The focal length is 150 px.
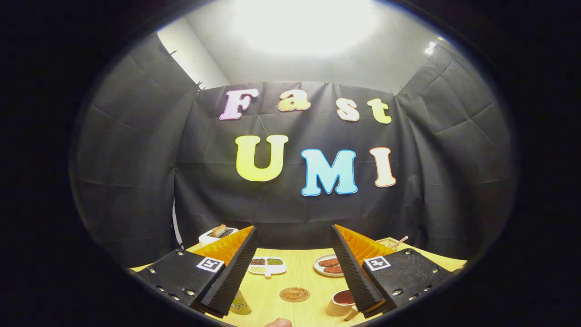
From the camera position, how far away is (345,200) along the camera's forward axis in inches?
31.61

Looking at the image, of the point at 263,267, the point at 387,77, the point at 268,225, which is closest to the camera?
the point at 263,267

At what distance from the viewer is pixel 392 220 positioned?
0.79 m

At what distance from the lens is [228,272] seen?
0.06m

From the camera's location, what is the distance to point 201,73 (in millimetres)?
1144

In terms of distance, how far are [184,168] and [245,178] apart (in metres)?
0.46

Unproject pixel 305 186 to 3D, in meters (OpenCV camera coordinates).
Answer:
(0.056, 0.107, 0.808)

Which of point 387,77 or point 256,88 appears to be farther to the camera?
point 387,77

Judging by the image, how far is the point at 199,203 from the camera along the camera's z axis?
74.5 cm

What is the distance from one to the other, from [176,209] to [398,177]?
1.53 metres

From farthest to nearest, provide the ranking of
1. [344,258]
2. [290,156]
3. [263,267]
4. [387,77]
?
[387,77]
[290,156]
[263,267]
[344,258]

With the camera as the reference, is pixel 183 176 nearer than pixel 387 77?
Yes

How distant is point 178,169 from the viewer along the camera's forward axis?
77.3 centimetres

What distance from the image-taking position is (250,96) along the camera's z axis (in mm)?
937

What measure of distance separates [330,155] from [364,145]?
0.27 metres

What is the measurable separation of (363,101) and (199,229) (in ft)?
5.17

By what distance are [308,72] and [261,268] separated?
239.9 cm

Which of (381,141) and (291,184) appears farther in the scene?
(381,141)

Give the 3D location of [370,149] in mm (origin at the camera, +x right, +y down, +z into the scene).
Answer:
(497, -153, 890)

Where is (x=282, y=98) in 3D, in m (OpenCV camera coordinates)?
(-0.091, -0.576, 0.940)

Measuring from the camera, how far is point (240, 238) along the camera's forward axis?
0.12 meters

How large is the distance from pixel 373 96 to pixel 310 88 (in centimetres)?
57.0

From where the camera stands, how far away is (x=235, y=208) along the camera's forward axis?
29.69 inches
